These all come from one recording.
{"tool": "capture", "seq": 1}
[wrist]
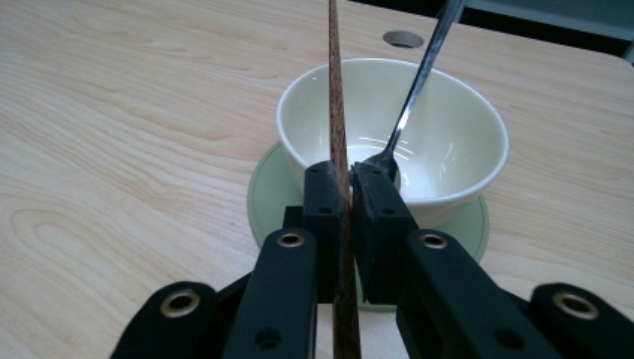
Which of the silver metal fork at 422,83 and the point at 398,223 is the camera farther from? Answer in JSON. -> {"result": "silver metal fork at 422,83"}
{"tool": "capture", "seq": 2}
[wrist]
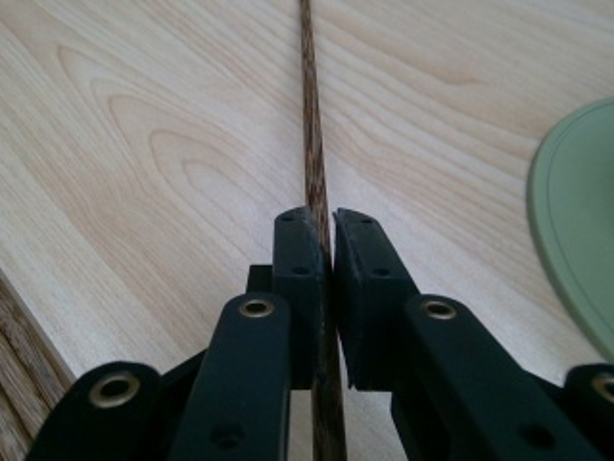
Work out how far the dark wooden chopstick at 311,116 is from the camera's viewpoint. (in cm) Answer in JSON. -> {"result_cm": 17.2}
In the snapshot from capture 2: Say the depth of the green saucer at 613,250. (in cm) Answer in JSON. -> {"result_cm": 14.8}
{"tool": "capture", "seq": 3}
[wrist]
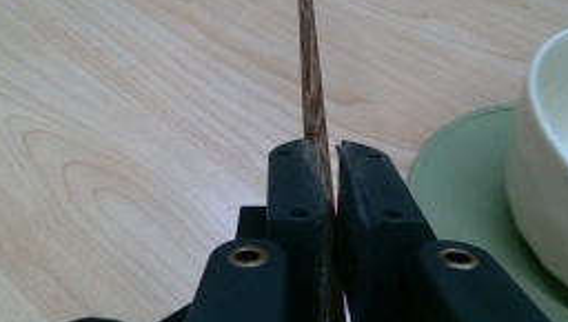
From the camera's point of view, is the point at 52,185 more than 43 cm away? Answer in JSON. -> {"result": false}
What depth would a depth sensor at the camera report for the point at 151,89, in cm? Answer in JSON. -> {"result_cm": 24.8}
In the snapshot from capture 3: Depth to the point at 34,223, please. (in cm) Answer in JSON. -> {"result_cm": 19.3}
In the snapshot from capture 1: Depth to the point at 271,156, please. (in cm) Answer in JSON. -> {"result_cm": 24.5}
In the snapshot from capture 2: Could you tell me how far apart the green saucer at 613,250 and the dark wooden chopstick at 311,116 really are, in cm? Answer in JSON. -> {"result_cm": 12.0}
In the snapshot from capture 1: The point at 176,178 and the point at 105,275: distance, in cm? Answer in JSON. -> {"result_cm": 7.7}
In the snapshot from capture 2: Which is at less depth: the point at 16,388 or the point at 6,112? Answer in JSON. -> {"result": "point at 16,388"}
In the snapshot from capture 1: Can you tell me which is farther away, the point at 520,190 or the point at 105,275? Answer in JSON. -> {"result": "point at 520,190"}
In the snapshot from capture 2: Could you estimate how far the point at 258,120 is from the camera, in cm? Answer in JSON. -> {"result_cm": 17.5}
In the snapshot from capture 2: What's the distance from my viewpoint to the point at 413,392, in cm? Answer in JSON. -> {"result_cm": 7.1}
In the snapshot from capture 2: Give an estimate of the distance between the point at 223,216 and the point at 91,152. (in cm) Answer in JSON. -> {"result_cm": 6.2}
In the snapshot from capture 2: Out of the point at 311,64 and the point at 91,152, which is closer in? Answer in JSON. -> {"result": "point at 91,152"}
